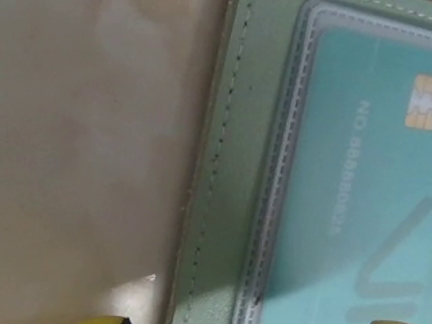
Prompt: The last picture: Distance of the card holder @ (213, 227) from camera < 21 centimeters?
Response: Yes

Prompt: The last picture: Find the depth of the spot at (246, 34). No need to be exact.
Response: Roughly 9 centimeters

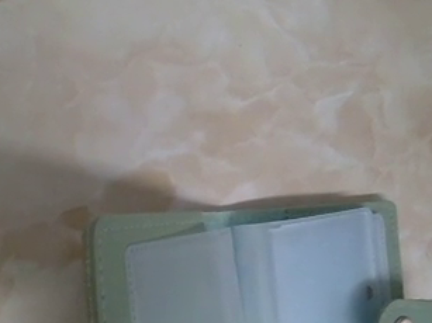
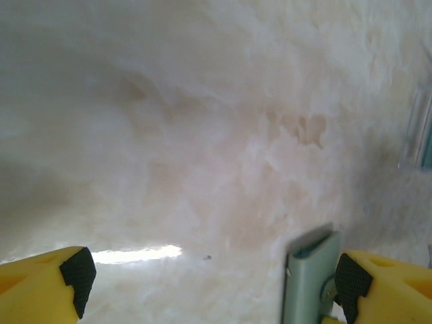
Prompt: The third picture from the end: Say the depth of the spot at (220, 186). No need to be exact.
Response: Roughly 10 centimeters

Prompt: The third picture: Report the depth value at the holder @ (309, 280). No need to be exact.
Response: Roughly 23 centimeters

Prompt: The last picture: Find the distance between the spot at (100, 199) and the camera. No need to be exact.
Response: Roughly 12 centimeters

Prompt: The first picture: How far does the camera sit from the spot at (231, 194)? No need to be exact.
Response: Roughly 10 centimeters

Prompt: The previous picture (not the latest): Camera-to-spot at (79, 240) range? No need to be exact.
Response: Roughly 16 centimeters

